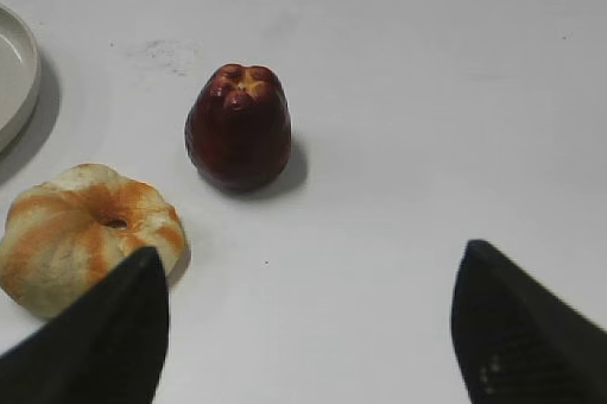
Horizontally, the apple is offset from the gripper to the left.
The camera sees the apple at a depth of fourteen inches.
